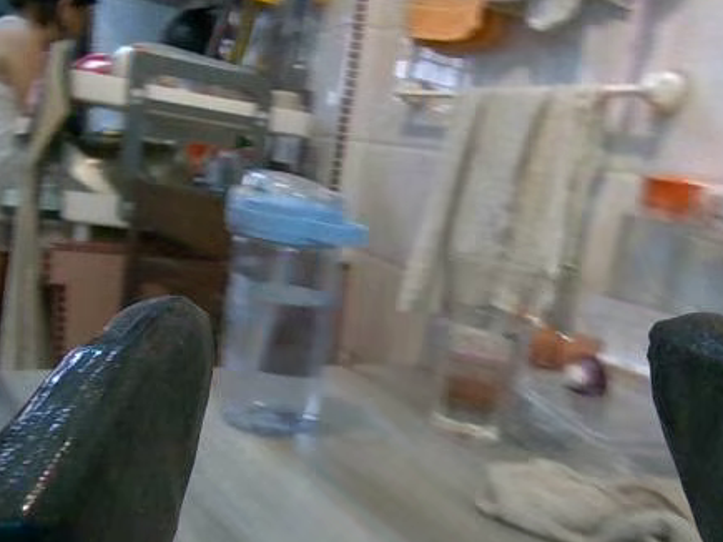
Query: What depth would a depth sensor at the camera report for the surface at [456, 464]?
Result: ~52.3 cm
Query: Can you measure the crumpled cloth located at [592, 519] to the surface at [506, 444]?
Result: ~12.5 cm
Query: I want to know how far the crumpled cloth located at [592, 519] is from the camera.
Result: ~44.5 cm
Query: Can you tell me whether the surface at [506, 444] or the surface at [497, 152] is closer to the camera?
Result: The surface at [506, 444]
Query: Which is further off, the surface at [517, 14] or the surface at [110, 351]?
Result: The surface at [517, 14]
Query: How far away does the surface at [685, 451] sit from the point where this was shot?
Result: ~8.8 cm
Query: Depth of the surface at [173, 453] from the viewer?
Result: ~8.4 cm
